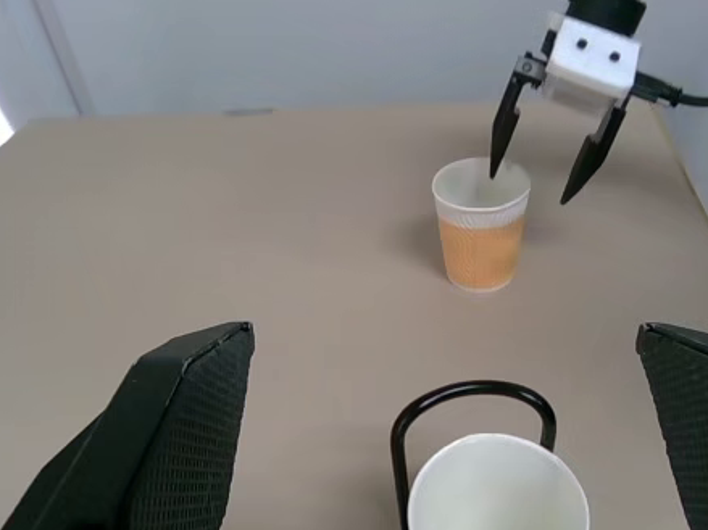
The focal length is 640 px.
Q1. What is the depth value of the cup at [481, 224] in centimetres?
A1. 42.8 cm

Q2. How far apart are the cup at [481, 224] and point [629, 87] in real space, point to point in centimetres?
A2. 12.3 cm

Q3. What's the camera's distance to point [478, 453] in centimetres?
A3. 27.1 cm

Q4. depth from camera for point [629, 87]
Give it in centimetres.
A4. 37.6 cm

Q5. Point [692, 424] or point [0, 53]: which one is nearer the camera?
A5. Point [692, 424]

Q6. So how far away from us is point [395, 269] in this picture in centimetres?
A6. 50.9 cm

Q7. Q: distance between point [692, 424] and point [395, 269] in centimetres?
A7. 42.4 cm

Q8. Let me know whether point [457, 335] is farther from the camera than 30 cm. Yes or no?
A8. Yes

